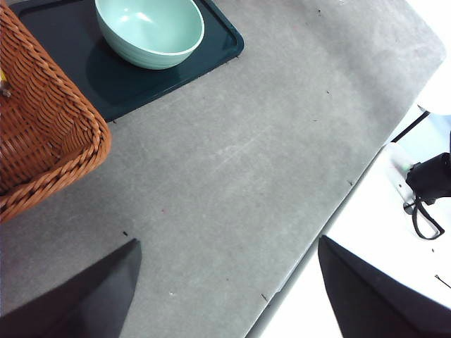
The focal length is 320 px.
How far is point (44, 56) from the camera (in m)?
0.276
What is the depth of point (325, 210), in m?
0.424
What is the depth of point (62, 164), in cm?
26.0
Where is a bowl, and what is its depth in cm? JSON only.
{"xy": [153, 33], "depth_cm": 41.2}
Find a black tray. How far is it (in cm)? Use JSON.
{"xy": [116, 86], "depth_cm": 36.3}
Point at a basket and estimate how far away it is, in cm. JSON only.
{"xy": [55, 139], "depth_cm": 29.8}
